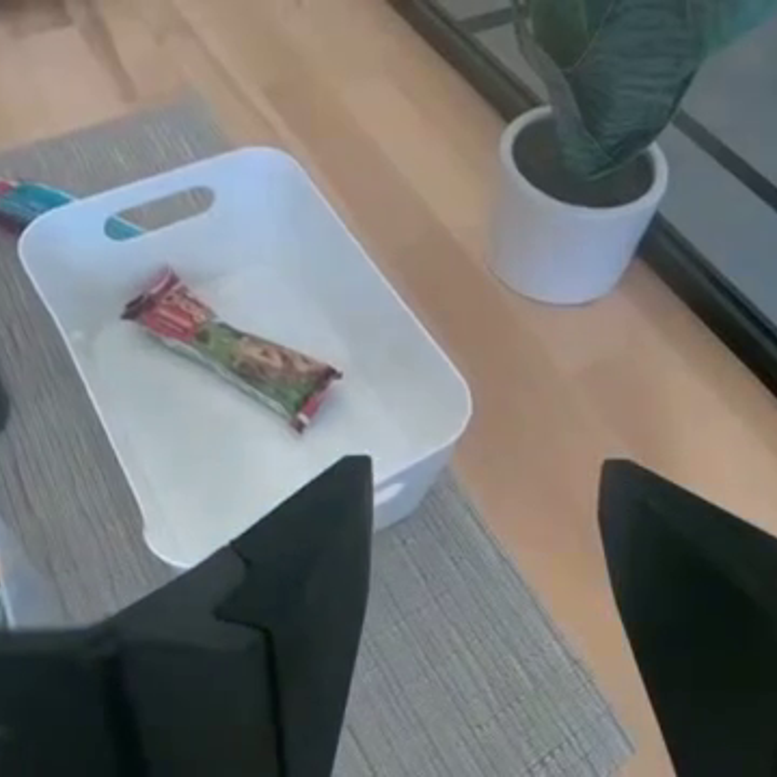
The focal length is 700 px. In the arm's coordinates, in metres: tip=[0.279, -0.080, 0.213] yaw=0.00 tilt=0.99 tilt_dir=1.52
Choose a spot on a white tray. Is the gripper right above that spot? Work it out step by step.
White tray: pixel (268, 255)
Going straight down, the gripper lands at: (403, 742)
Offset right in the picture: about -0.081 m
Offset up in the picture: about 0.241 m
Picture right, in the arm's axes = (cos(yaw), sin(yaw)) = (cos(0.00), sin(0.00)) = (1.000, 0.000)
Picture up, in the arm's axes = (-sin(yaw), cos(yaw)) = (0.000, 1.000)
Move = offset right * picture right + offset up * picture up = -0.081 * (1.000, 0.000) + 0.241 * (0.000, 1.000) = (-0.081, 0.241) m
Target = tip + move = (0.279, -0.080) + (-0.081, 0.241) = (0.198, 0.161) m
Length of the move = sqrt((-0.081)^2 + 0.241^2) = 0.254 m
Lined up (within 0.02 m)? 0.254 >= 0.02, so no
